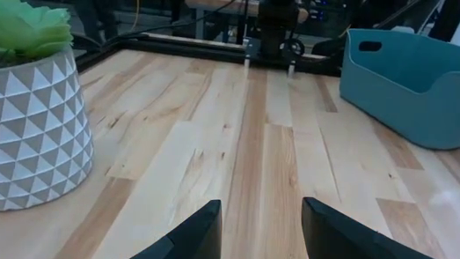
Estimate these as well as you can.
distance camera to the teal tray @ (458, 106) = 37.7 centimetres
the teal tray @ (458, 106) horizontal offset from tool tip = Right: 29.0 centimetres
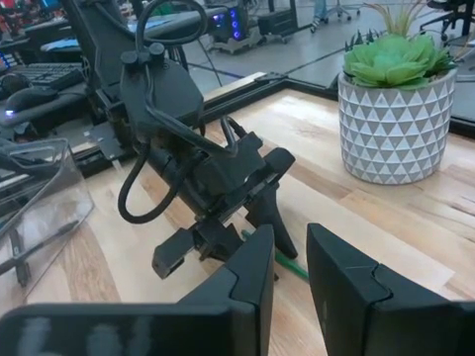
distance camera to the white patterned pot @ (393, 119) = 35.3 centimetres
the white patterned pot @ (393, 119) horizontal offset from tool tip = Right: 13.6 centimetres
